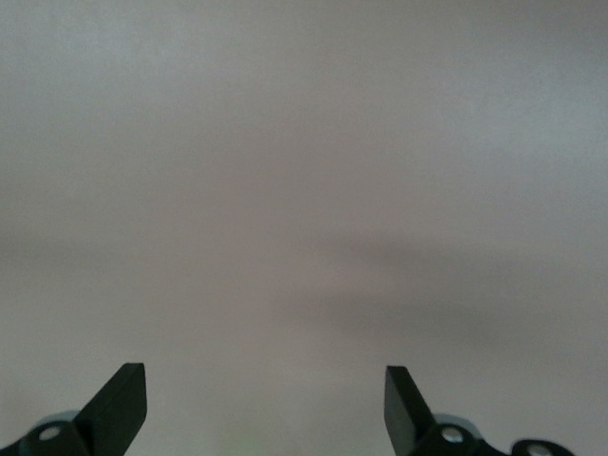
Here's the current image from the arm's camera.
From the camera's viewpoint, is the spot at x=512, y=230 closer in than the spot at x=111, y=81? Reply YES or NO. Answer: NO
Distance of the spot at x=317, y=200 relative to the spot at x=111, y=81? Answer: About 295 mm
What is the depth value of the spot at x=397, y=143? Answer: About 529 mm
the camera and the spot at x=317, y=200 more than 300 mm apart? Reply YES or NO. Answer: YES
